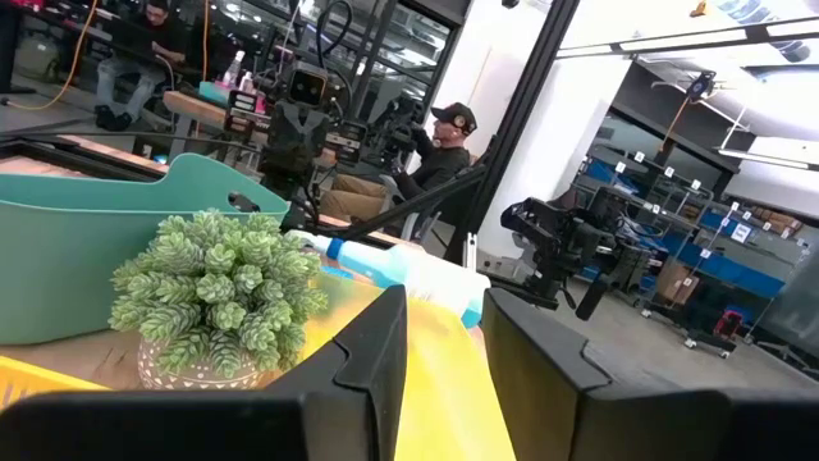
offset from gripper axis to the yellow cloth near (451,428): Right 0.028m, then down 0.268m.
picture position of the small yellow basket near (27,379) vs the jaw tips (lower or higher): Lower.
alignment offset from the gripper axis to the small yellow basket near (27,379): Left 0.227m, then down 0.101m.
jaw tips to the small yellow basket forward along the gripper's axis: 0.093m.
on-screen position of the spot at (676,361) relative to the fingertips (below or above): Below.
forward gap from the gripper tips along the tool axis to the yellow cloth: 0.227m.
